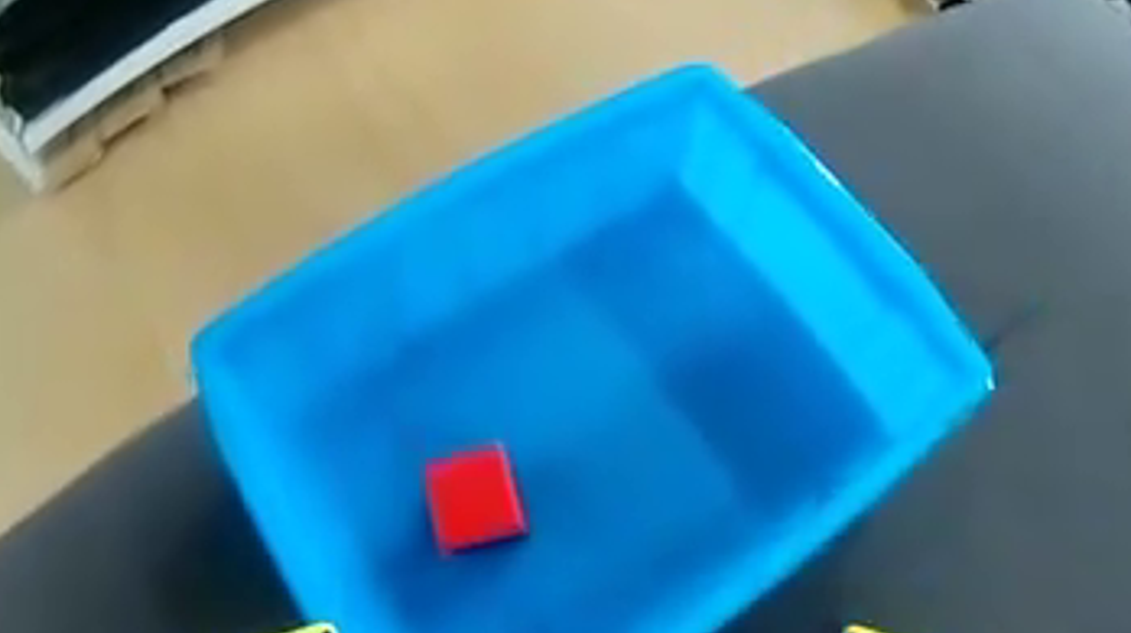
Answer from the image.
required jaw opening for the red cube near column 472, row 495 = 31 mm
measured distance the blue plastic box near column 765, row 391 to the red cube near column 472, row 495 = 126 mm
